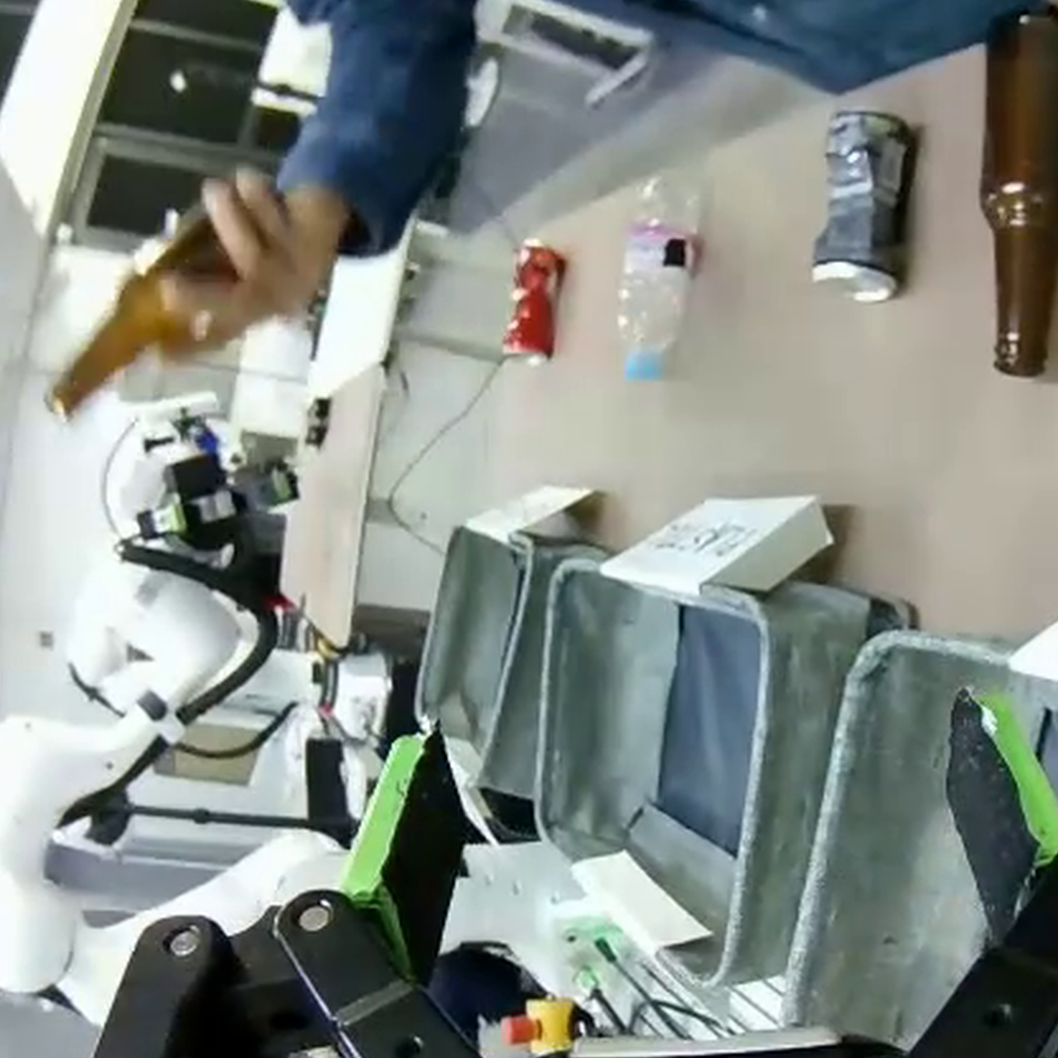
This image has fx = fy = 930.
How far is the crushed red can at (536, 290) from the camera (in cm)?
106.9
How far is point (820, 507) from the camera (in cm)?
54.4
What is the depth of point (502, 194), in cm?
443.0
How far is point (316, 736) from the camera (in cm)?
201.4
